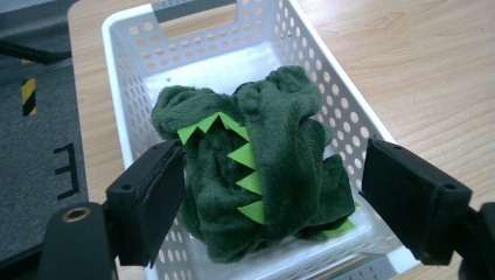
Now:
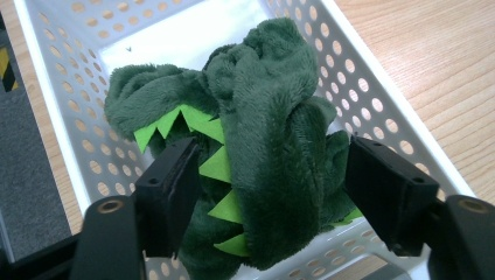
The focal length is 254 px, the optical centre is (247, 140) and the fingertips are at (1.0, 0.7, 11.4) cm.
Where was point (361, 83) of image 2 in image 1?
[352, 116]
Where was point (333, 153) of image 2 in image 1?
[329, 167]
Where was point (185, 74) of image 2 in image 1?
[219, 94]
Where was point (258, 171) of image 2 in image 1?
[278, 149]
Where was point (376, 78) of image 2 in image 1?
[364, 111]
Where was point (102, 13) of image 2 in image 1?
[155, 50]
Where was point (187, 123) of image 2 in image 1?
[224, 123]
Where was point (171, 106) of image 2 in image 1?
[210, 112]
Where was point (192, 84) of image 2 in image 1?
[227, 100]
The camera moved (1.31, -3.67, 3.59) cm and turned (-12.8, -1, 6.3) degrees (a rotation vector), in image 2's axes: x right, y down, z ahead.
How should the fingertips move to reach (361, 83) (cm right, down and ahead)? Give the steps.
Match in image 1: (352, 116)
Lens distortion: small
With the camera's turn undone = (352, 116) rotated by (12.8, 1, -6.3) degrees = (356, 44)
Parallax in y = 44 - 83 = -39 px
Pixels from centre = 44 - 140 = -96 px
Depth = (focal length * move down - pixels from centre * move ahead) / parallax = (254 * (-3.67) - (-96) * 3.59) / (-39) = (-932.18 - (-344.64)) / (-39) = -587.54 / (-39) = 15.1 cm
Right of the camera = (x - centre x) * depth / focal length = (361 - 247) * 15.1 / 254 = 6.8 cm
Down from the camera = (y - centre y) * depth / focal length = (83 - 140) * 15.1 / 254 = -3.4 cm
From the fingertips = (right, down, depth) - fingertips = (6.8, -3.4, 15.1) - (1.0, 0.7, 11.4) = (5.8, -4.1, 3.7) cm
Between the fingers? no
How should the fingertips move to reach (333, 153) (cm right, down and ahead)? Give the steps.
Match in image 1: (329, 167)
Lens distortion: small
With the camera's turn undone = (329, 167) rotated by (12.8, 1, -6.3) degrees = (334, 101)
Parallax in y = 101 - 153 = -52 px
Pixels from centre = 101 - 140 = -39 px
Depth = (focal length * move down - pixels from centre * move ahead) / parallax = (254 * (-3.67) - (-39) * 3.59) / (-52) = (-932.18 - (-140.01)) / (-52) = -792.17 / (-52) = 15.2 cm
Right of the camera = (x - centre x) * depth / focal length = (333 - 247) * 15.2 / 254 = 5.1 cm
Down from the camera = (y - centre y) * depth / focal length = (153 - 140) * 15.2 / 254 = 0.8 cm
From the fingertips = (right, down, depth) - fingertips = (5.1, 0.8, 15.2) - (1.0, 0.7, 11.4) = (4.1, 0.1, 3.8) cm
Between the fingers? no
